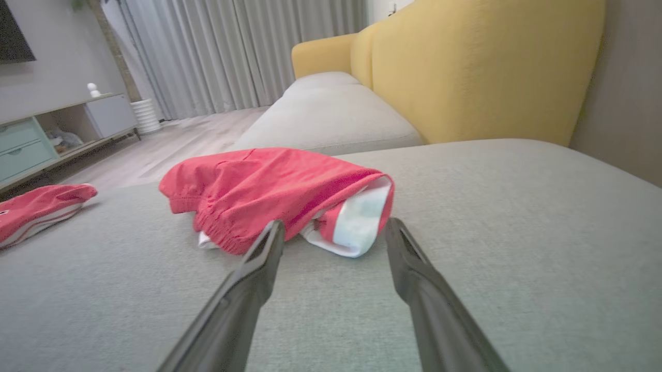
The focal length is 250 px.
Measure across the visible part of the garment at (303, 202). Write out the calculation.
Physical size ≈ 22.4 cm
Endpoints: (170, 199), (391, 204)
Apparent size = sqrt((391 - 170)^2 + (204 - 199)^2) = 221 px
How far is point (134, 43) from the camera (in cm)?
318.8
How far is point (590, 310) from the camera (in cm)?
16.8
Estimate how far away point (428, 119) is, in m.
0.711
